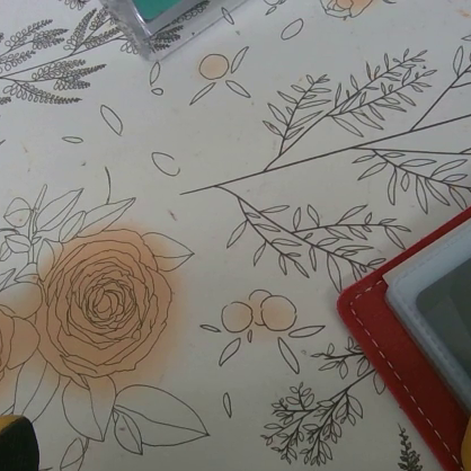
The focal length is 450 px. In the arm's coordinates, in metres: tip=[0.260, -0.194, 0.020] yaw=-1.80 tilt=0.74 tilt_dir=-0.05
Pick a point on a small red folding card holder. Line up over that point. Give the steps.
Small red folding card holder: pixel (423, 394)
Going straight down, the gripper lands at: (258, 431)
Offset right in the image: about 0.038 m
Offset up in the image: about 0.009 m
Image right, in the arm's axes = (cos(yaw), sin(yaw)) = (cos(-1.80), sin(-1.80)) = (-0.227, -0.974)
Image up, in the arm's axes = (-sin(yaw), cos(yaw)) = (0.974, -0.227)
Move = offset right * image right + offset up * image up = 0.038 * (-0.227, -0.974) + 0.009 * (0.974, -0.227) = (0.000, -0.039) m
New position = tip + move = (0.260, -0.194) + (0.000, -0.039) = (0.260, -0.233) m
Distance to move = sqrt(0.000^2 + (-0.039)^2) = 0.039 m
Lined up to begin with (within 0.02 m)? 0.039 >= 0.02, so no
